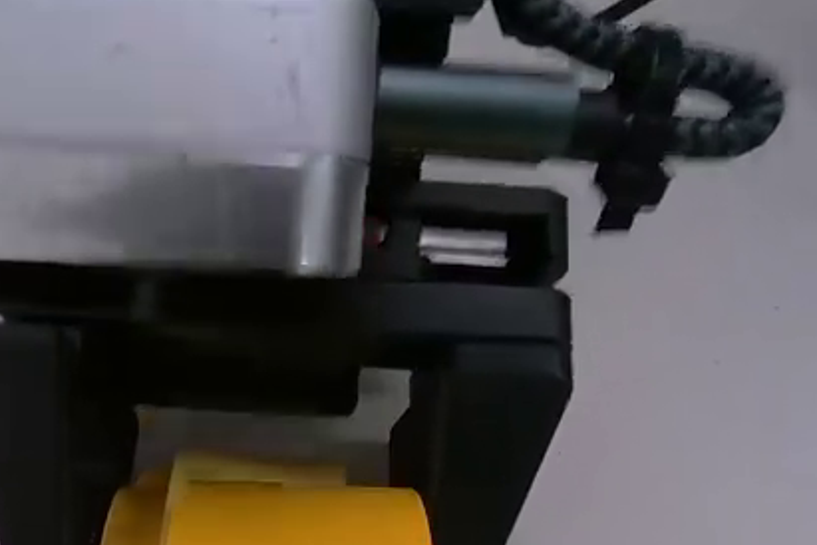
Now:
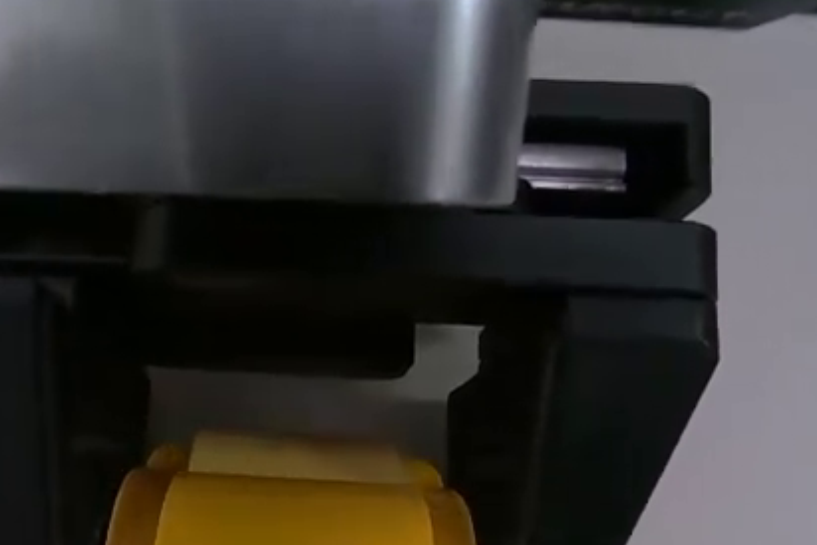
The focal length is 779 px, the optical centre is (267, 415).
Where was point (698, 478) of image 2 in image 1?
[599, 481]
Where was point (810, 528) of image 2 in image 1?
[690, 518]
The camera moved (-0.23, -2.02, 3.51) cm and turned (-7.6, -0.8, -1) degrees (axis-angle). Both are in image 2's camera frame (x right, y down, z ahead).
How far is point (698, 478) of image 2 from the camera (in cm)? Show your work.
Same point in image 1: (599, 481)
Lens distortion: small
Without the rotation = (599, 481) rotated by (7.6, 0.8, 1) degrees = (611, 383)
Disparity in y = 383 − 478 = -95 px
Pixels from centre = 383 − 415 = -32 px
Depth = (focal length × move down − pixels from centre × move ahead) / disparity = (779 × (-2.02) − (-32) × 3.51) / (-95) = (-1573.58 − (-112.32)) / (-95) = -1461.26 / (-95) = 15.4 cm
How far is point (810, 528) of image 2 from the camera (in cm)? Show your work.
Same point in image 1: (690, 518)
Lens distortion: small
Without the rotation = (690, 518) rotated by (7.6, 0.8, 1) degrees = (699, 422)
Disparity in x = 699 − 810 = -111 px
Pixels from centre = 699 − 267 = 432 px
Depth = (focal length × move right − pixels from centre × move ahead) / disparity = (779 × (-0.23) − 432 × 3.51) / (-111) = (-179.17 − 1516.32) / (-111) = -1695.49 / (-111) = 15.3 cm
